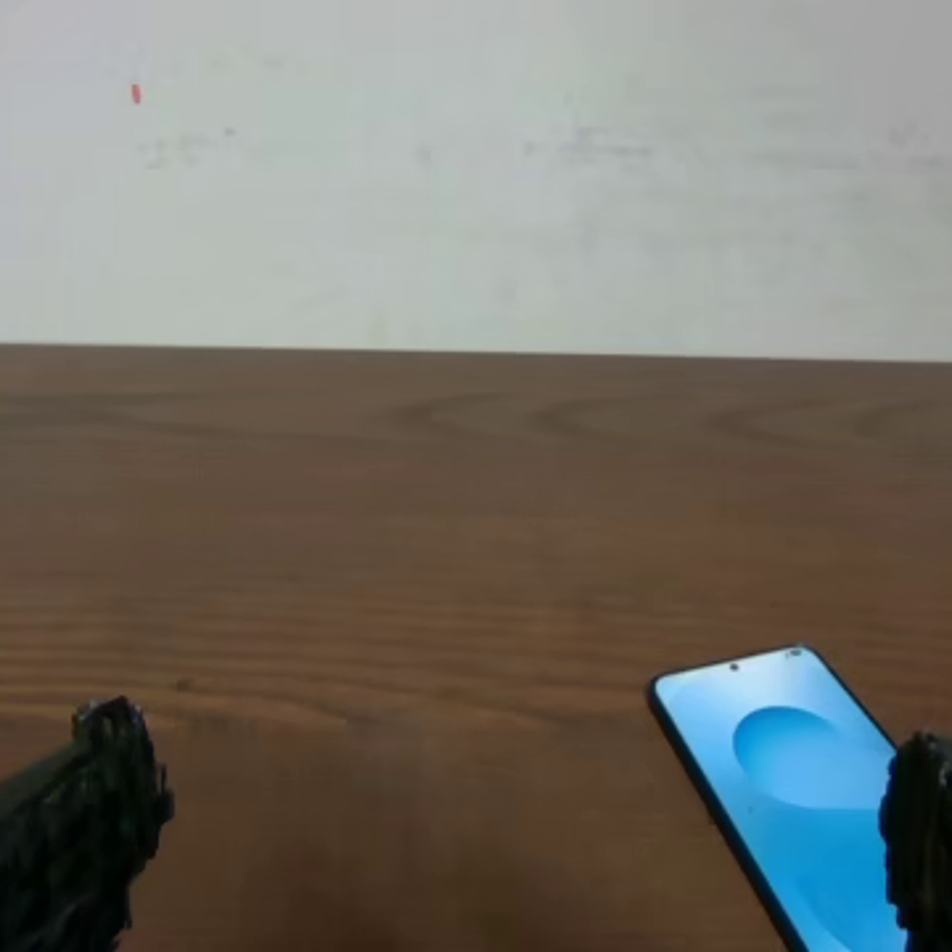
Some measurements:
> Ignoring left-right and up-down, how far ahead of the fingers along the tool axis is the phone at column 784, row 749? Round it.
About 16cm
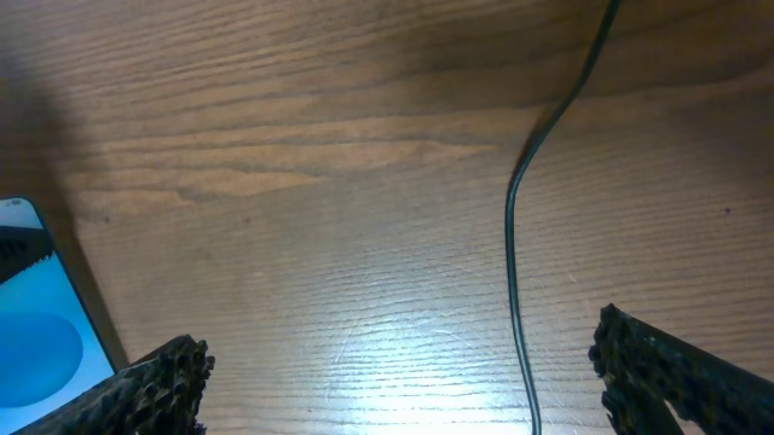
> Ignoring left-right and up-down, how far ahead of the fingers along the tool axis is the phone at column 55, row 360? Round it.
About 12cm
